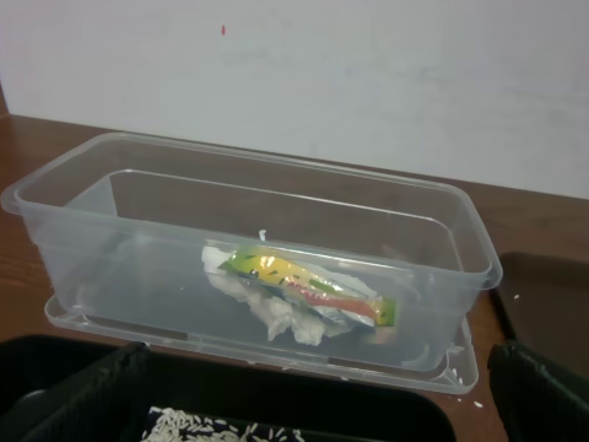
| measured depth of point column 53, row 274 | 11.6 in. |
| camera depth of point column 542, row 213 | 20.9 in. |
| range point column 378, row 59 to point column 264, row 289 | 15.7 in. |
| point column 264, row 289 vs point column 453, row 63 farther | Point column 453, row 63. |
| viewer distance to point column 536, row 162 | 22.5 in. |
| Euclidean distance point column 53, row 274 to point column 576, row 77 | 24.9 in. |
